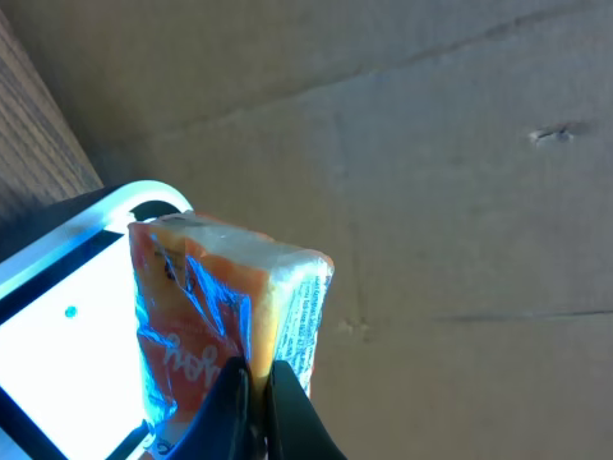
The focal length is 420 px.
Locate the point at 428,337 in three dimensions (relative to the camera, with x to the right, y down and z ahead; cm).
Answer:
(6.9, 6.2, 24.7)

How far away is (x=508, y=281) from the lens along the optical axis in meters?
0.216

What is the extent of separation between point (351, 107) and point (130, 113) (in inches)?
4.56

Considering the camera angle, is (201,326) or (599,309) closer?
(201,326)

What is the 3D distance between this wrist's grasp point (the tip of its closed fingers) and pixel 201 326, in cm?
1.9

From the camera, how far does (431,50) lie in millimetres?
170

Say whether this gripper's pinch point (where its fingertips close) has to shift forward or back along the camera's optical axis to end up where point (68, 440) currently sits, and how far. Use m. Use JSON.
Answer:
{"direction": "forward", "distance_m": 0.027}

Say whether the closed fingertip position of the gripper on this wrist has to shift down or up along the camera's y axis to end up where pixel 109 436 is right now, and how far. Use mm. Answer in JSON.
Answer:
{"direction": "down", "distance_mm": 35}

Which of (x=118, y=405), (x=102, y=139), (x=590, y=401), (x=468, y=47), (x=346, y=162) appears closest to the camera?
(x=118, y=405)

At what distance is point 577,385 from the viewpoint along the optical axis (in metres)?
0.239

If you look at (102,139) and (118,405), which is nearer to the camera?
(118,405)

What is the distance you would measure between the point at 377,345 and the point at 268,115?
0.153 m

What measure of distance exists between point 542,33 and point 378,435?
0.264 metres

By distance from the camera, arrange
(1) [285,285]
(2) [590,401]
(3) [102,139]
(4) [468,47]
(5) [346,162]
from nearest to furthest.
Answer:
(1) [285,285]
(4) [468,47]
(5) [346,162]
(3) [102,139]
(2) [590,401]

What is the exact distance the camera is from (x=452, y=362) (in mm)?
252

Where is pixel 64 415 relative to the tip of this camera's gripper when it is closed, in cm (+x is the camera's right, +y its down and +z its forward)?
(-6.4, 2.3, 2.6)

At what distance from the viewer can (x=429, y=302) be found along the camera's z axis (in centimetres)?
23.3

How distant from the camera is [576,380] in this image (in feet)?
0.780

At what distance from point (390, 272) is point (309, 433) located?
0.174 m

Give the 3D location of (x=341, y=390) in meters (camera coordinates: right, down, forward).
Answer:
(0.023, 0.110, 0.288)

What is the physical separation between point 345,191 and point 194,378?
0.131 metres

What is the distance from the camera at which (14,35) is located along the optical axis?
19.0 cm

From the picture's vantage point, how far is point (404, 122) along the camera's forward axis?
0.187 meters

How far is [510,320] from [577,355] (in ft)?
0.127

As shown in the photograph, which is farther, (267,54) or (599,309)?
(599,309)

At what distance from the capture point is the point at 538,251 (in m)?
0.204

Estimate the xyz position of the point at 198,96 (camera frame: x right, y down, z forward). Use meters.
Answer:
(-0.053, -0.066, 0.199)
